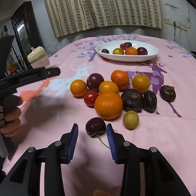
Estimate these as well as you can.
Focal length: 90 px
In terms of distance to the camera, which is greater: the spot at 65,36 or the small yellow fruit at 131,119?
A. the small yellow fruit at 131,119 B. the spot at 65,36
Answer: B.
What distance separates the cloth at 160,135 from the camera?
A. 29 millimeters B. 57 millimeters C. 211 millimeters D. 109 millimeters
Answer: D.
Which is nearer to us in this shot, the cherry at 95,126 or the spot at 76,51?
A. the cherry at 95,126 B. the spot at 76,51
Answer: A.
Depth of the spot at 130,125 from the viewer?
A. 35 millimeters B. 65 millimeters C. 122 millimeters D. 226 millimeters
Answer: C.
Estimate the camera's range to the spot at 149,32.
A. 783 millimeters B. 1150 millimeters
Answer: A.
